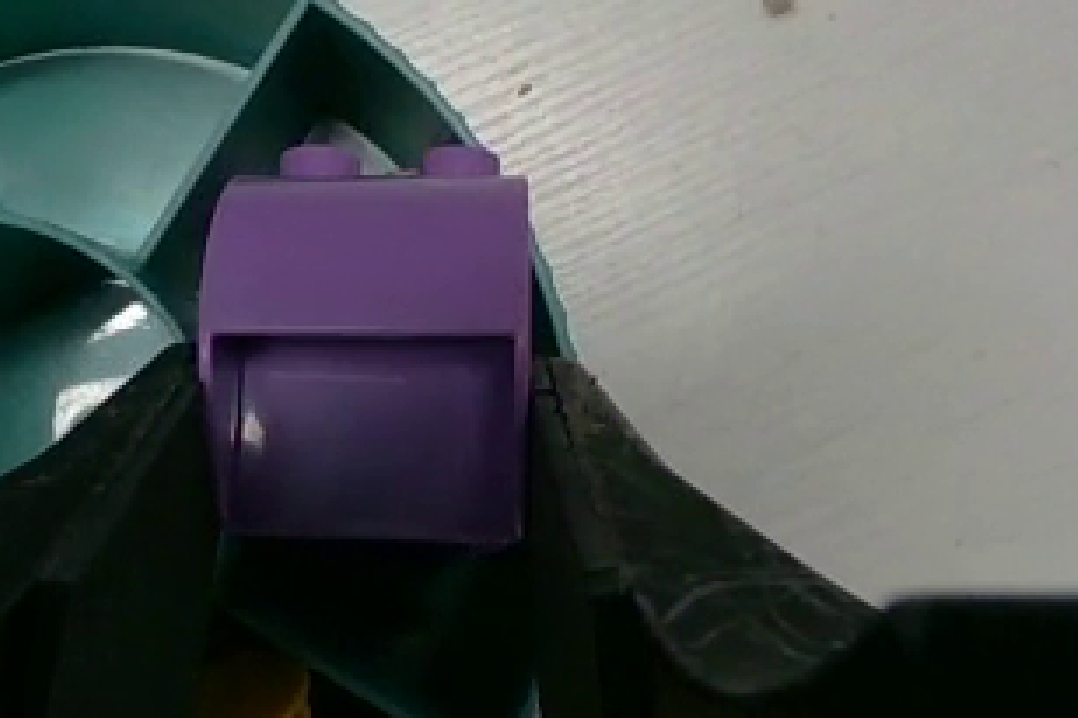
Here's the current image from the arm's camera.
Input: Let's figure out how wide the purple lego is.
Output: 3.4 cm
